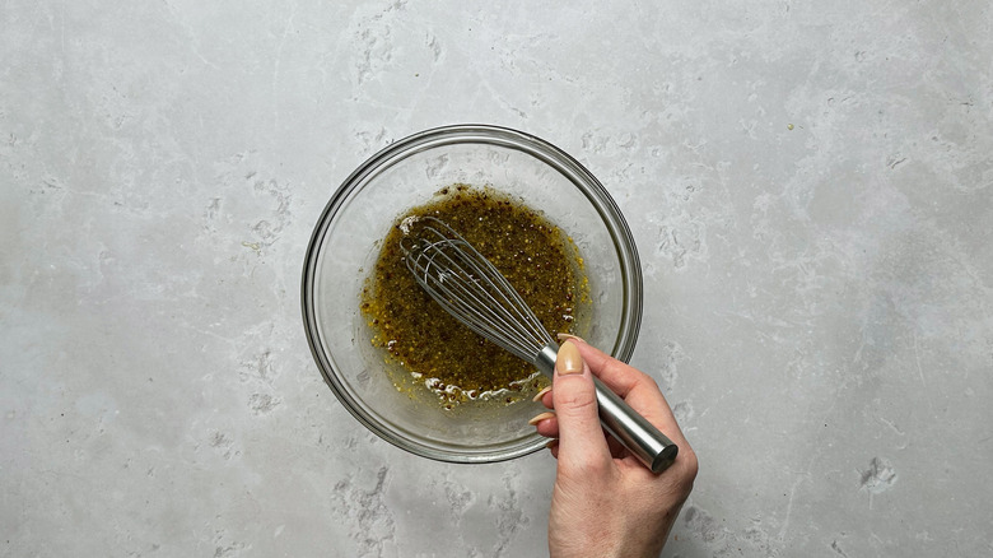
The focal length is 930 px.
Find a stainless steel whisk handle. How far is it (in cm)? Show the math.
Position in the image: (623, 421)
Edges: (541, 349), (671, 464)
Size in the image = sqrt((671 - 541)^2 + (464 - 349)^2) = 174 px
Real size ≈ 8.6 cm
Depth = focal length * real size / size in the image = 930 * 8.6 / 174 = 46.0 cm
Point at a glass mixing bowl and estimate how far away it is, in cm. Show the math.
Position in the image: (360, 252)
Edges: (340, 400), (572, 158)
Size in the image = sqrt((572 - 340)^2 + (400 - 158)^2) = 335 px
Real size ≈ 20.5 cm
Depth = focal length * real size / size in the image = 930 * 20.5 / 335 = 56.9 cm
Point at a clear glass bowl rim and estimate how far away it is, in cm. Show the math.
Position in the image: (486, 139)
Edges: (313, 358), (601, 185)
Size in the image = sqrt((601 - 313)^2 + (358 - 185)^2) = 336 px
Real size ≈ 19.7 cm
Depth = focal length * real size / size in the image = 930 * 19.7 / 336 = 54.5 cm
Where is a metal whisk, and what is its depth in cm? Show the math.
Position in the image: (514, 324)
Edges: (405, 224), (670, 464)
Size in the image = sqrt((670 - 405)^2 + (464 - 224)^2) = 358 px
Real size ≈ 21.2 cm
Depth = focal length * real size / size in the image = 930 * 21.2 / 358 = 55.1 cm
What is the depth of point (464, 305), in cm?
54.9
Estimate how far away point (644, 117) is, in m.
0.59
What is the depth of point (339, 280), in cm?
56.9
